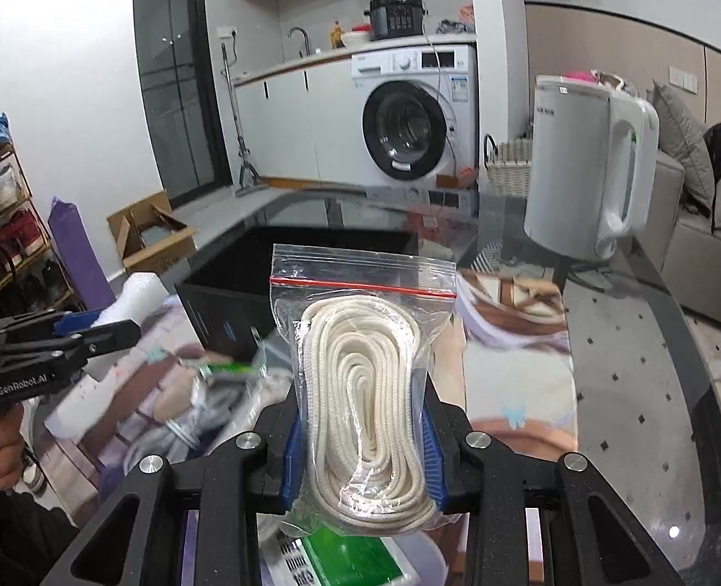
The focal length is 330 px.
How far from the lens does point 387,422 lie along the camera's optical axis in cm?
10.0

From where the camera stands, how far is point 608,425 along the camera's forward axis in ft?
1.856

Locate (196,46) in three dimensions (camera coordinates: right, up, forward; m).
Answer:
(-1.171, 1.762, 1.639)

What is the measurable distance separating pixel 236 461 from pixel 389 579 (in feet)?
0.409

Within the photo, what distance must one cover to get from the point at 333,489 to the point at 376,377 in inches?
1.61

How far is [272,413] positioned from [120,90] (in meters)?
1.686

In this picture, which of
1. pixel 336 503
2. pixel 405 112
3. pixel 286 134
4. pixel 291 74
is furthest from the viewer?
pixel 286 134

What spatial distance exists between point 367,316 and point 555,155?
1.171 feet

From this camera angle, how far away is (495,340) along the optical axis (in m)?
0.260

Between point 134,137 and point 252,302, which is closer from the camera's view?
point 252,302

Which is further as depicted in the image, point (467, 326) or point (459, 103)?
point (459, 103)

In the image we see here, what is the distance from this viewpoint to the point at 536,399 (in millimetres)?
205

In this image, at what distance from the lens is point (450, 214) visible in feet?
1.656

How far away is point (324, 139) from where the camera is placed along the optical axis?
181.4cm

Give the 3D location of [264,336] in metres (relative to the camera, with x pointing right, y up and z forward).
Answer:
(-0.072, -0.032, 0.239)

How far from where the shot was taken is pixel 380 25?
1207 mm

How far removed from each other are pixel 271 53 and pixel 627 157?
273.2 centimetres

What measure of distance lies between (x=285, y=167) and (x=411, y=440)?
2.320 m

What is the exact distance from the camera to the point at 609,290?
97.1 centimetres

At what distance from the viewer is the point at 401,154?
144.7cm

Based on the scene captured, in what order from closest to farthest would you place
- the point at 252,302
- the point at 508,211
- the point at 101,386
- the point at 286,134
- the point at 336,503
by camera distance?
the point at 336,503 < the point at 252,302 < the point at 101,386 < the point at 508,211 < the point at 286,134

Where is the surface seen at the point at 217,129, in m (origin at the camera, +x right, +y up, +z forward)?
(-1.069, 1.219, 2.080)

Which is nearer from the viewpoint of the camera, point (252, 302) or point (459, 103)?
point (252, 302)
